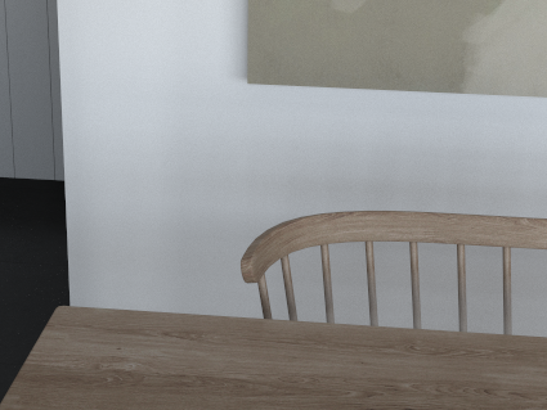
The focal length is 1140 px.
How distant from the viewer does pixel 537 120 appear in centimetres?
266

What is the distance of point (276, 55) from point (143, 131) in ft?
1.32

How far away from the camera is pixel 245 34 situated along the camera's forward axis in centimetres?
265

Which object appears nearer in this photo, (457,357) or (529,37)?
(457,357)

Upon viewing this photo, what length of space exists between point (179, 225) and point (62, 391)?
4.32 feet

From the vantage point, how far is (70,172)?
285 cm

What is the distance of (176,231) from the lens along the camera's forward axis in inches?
114

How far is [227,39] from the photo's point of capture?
2.66 metres

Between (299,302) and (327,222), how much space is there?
996 millimetres

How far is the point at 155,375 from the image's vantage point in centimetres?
161

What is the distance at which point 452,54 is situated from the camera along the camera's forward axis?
256 cm

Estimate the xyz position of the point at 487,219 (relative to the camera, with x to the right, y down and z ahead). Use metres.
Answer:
(0.37, 0.02, 1.96)

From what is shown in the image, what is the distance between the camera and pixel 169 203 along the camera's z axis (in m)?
2.86

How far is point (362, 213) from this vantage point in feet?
6.46

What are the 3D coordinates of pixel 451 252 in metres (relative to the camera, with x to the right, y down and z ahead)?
(0.44, 0.11, 2.83)

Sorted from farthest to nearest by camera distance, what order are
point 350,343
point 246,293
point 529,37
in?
1. point 246,293
2. point 529,37
3. point 350,343

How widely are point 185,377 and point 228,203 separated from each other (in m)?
1.25

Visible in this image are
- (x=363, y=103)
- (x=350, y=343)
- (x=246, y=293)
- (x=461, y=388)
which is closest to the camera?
(x=461, y=388)

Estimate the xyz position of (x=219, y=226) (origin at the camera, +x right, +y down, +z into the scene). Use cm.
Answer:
(-13, 5, 287)

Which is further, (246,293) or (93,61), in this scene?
(246,293)

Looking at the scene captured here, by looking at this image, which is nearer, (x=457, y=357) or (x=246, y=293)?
(x=457, y=357)

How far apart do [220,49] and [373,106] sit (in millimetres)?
389

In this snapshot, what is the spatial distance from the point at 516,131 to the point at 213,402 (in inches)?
54.0
